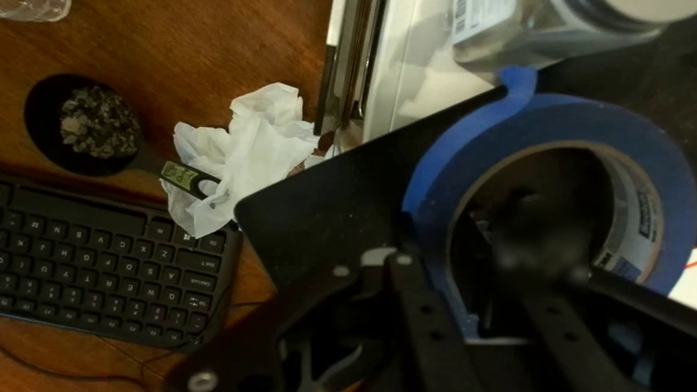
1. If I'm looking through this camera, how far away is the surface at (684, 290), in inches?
roughly 9.1 in
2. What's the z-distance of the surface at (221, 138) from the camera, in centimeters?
roughly 38.0 cm
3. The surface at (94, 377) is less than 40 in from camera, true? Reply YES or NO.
YES
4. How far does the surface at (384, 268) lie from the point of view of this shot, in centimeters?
roughly 12.5 cm
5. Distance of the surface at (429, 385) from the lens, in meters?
roughly 0.072 m
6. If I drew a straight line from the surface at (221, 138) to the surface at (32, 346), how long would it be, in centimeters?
roughly 28.9 cm
